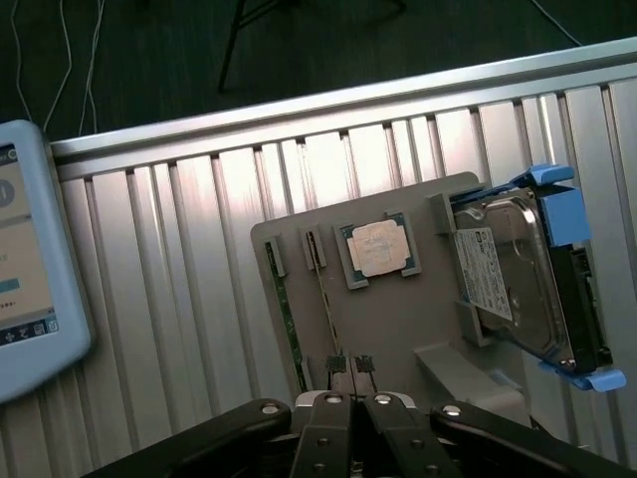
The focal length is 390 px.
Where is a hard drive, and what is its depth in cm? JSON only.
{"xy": [528, 284], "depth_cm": 22.0}
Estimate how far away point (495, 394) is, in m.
0.216
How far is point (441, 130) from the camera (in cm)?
35.2
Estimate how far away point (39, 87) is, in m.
1.205
